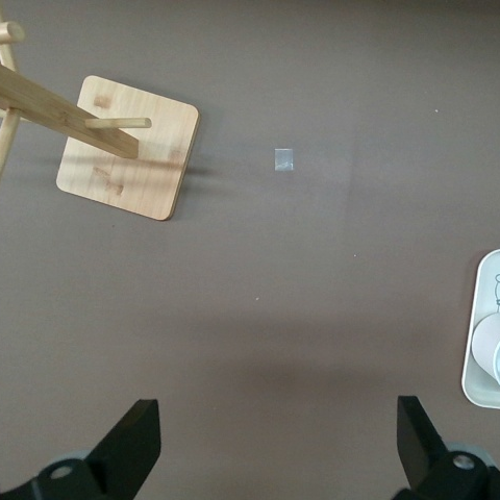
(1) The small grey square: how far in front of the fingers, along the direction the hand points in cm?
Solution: 39.7 cm
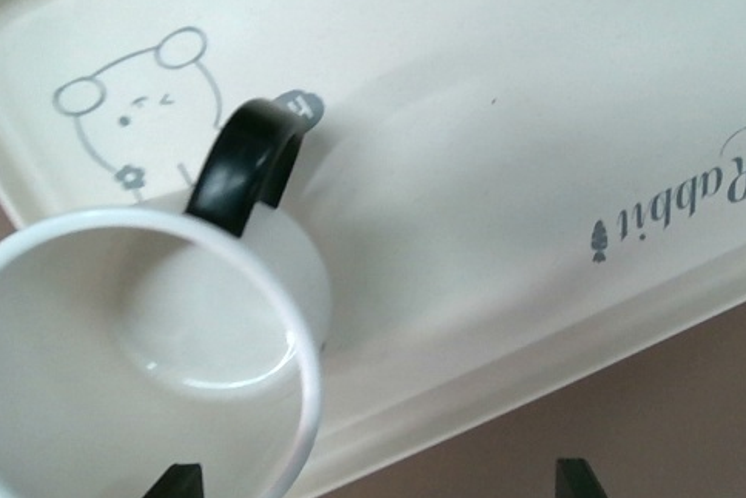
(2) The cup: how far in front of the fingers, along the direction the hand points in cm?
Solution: 4.3 cm
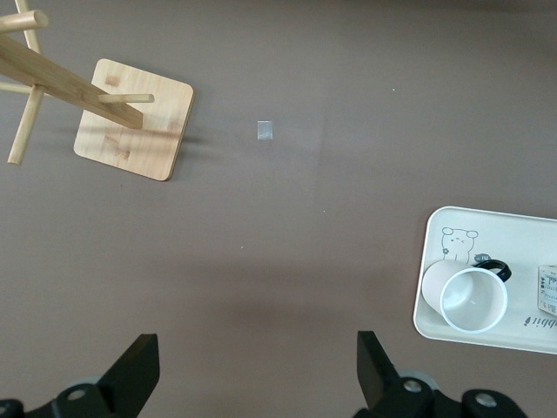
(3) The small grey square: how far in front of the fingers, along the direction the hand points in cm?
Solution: 39.4 cm
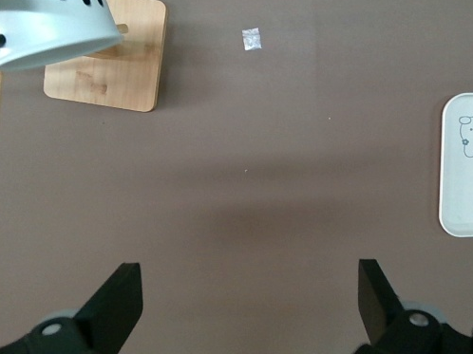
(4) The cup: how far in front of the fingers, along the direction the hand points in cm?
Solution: 10.0 cm
